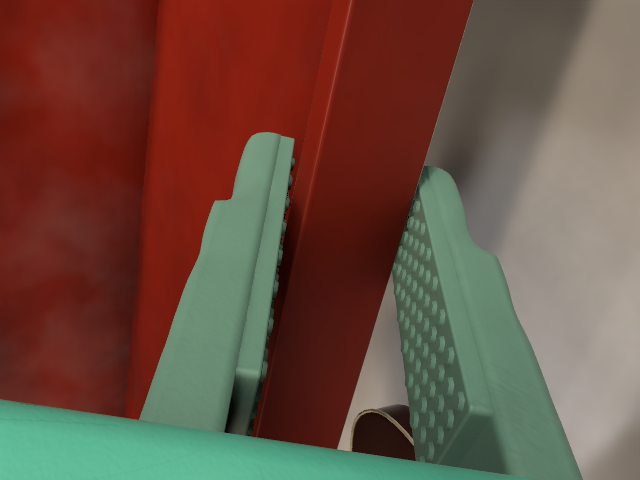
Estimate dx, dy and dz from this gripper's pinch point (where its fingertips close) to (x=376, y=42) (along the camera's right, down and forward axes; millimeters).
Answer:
(4, -13, -51)

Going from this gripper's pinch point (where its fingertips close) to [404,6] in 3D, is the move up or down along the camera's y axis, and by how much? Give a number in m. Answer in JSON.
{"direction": "up", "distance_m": 0.020}

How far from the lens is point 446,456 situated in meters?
0.079

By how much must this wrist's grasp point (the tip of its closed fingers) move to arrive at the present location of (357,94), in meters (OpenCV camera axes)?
(0.000, -0.005, -0.048)

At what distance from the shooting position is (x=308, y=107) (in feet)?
0.457

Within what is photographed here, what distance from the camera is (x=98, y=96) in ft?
0.866

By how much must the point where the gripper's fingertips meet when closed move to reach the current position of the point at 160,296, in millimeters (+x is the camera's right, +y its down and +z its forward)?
(-81, 47, 108)

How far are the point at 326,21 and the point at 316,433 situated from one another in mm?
103

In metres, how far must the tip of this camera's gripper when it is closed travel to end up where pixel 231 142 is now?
0.051

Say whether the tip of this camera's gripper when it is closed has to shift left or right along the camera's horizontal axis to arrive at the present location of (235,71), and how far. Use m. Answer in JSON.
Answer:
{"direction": "left", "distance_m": 0.034}

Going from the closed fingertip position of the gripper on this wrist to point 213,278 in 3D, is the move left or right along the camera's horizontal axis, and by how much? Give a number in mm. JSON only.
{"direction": "left", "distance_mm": 22}

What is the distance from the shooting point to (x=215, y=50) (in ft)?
0.608

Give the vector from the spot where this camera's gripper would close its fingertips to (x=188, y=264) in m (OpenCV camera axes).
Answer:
(-0.060, 0.031, 0.075)

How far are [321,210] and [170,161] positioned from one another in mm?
144

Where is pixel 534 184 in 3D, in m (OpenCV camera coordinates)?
(0.228, -0.059, 0.573)

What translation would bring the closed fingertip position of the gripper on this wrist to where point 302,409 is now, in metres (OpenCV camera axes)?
(-0.011, 0.062, -0.014)

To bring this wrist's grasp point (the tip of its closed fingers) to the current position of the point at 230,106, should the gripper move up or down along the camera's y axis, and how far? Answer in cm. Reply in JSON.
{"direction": "up", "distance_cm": 2.3}

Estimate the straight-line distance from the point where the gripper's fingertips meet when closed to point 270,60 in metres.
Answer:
0.038

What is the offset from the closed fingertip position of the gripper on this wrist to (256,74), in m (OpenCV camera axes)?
(-0.025, -0.029, 0.017)

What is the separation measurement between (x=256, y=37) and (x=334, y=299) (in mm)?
87
